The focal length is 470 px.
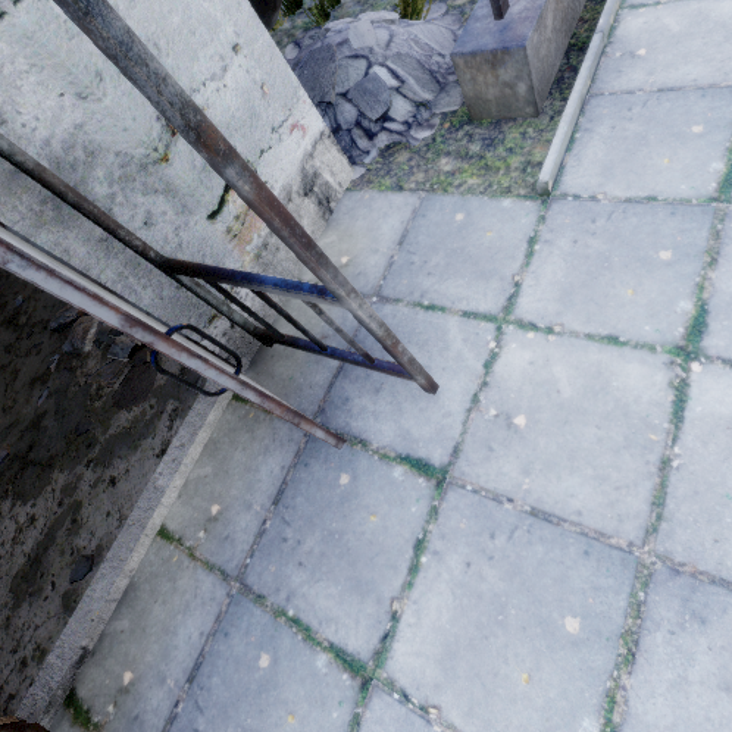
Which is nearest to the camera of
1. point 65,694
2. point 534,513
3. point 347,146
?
point 534,513

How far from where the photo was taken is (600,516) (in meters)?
2.19

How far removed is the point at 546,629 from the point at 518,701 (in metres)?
0.31

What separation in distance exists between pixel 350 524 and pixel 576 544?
47.9 inches

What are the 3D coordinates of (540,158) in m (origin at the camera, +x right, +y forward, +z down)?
(1.28, 3.23, -1.52)

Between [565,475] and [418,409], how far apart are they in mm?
912

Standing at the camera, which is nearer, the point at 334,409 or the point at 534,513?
the point at 534,513

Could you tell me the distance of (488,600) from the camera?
2284 millimetres

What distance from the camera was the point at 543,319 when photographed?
2.72 meters

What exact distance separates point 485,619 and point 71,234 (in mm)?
2809

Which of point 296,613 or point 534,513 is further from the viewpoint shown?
point 296,613

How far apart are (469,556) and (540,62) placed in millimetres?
3343

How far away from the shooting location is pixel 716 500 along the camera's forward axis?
2.00 metres

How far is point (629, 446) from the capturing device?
2.25 m

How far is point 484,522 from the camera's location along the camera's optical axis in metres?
2.43

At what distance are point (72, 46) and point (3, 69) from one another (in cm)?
34

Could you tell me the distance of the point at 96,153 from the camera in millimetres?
2509

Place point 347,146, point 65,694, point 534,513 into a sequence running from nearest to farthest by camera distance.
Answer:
point 534,513, point 65,694, point 347,146

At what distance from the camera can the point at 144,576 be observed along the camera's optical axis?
3292 millimetres

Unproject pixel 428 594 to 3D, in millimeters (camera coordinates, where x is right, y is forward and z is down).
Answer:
(325, 2424, 1133)

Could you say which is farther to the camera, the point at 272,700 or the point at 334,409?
the point at 334,409

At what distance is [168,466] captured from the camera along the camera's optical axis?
3.47 meters

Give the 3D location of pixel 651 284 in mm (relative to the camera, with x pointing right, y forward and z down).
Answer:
(1623, 2503, -464)
